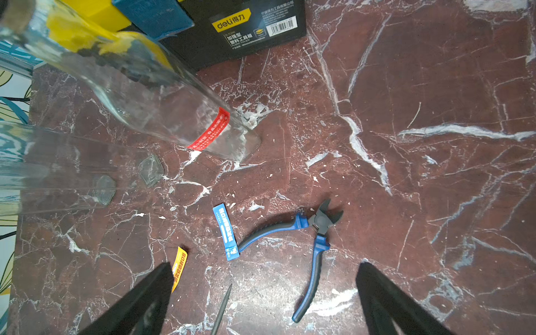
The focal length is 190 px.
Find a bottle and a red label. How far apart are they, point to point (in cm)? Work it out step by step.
Bottle: at (146, 87), depth ≈ 12.5 cm
Red label: at (220, 122), depth ≈ 18.6 cm
Offset across the image ≈ 3.7 cm
Depth offset = 18.6 - 12.5 = 6.1 cm
Distance = √(offset across the image² + depth offset²) = √(3.7² + 6.1²) = 7.1 cm
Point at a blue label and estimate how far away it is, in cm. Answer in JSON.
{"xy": [222, 218], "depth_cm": 30.6}
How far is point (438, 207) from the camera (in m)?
0.22
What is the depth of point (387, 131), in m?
0.25
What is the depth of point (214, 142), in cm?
20.0
